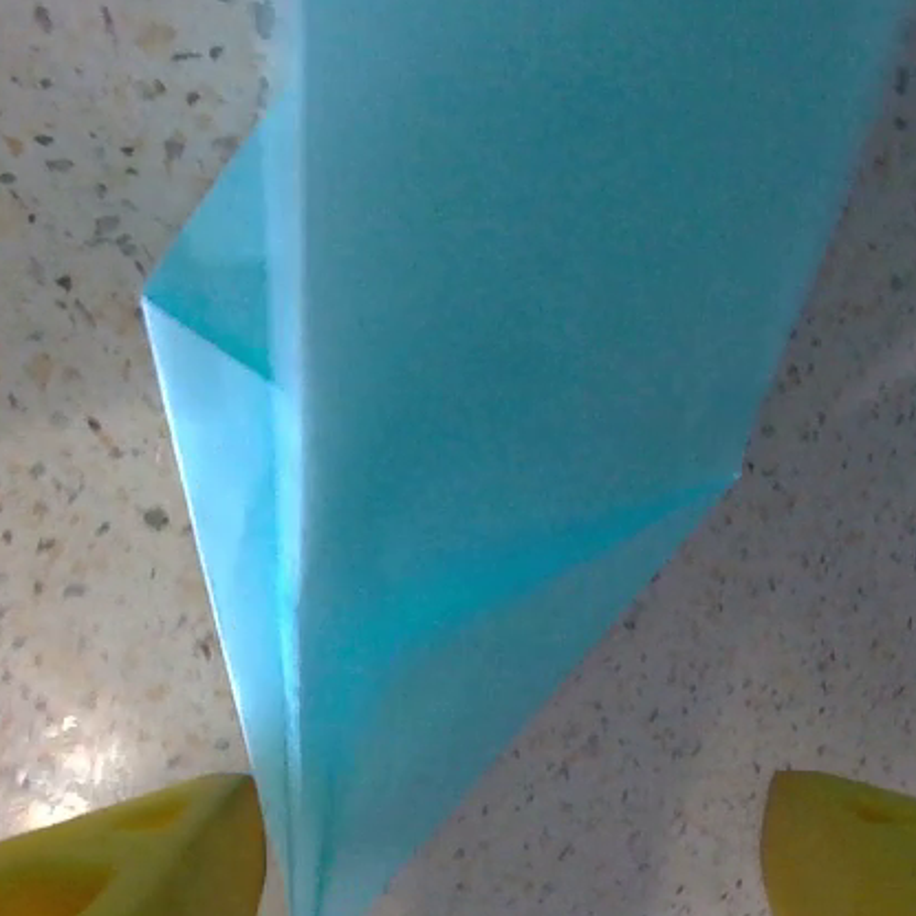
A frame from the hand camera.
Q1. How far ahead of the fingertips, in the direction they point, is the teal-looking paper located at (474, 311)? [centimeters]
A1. 6.8 centimeters

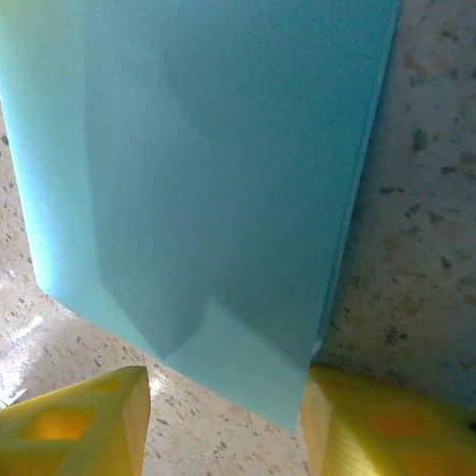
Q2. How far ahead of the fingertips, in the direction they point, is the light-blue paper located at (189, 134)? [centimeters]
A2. 1.5 centimeters

